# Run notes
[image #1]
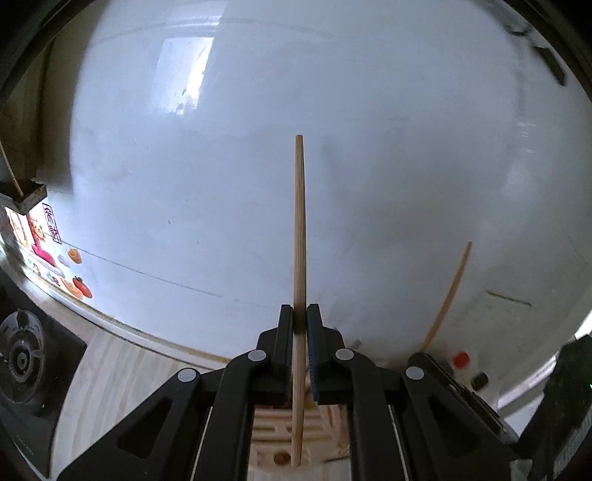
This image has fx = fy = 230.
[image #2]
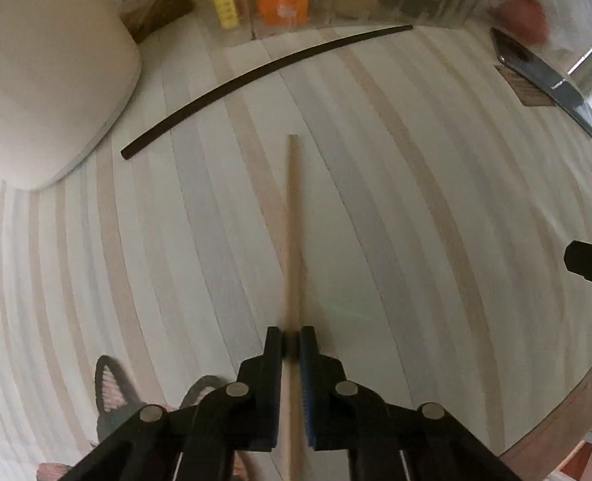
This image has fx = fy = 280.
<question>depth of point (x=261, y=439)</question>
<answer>approx. 2.3 inches</answer>
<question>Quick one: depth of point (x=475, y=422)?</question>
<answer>approx. 4.1 inches</answer>
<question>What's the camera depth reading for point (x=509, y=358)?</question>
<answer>approx. 4.2 inches</answer>
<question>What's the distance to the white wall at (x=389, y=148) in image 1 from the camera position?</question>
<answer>approx. 5.8 inches</answer>
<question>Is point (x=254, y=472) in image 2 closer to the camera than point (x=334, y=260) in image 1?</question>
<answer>yep</answer>
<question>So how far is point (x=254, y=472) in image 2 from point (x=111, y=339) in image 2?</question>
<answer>approx. 4.0 inches</answer>
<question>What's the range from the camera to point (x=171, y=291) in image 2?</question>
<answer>approx. 4.7 inches</answer>
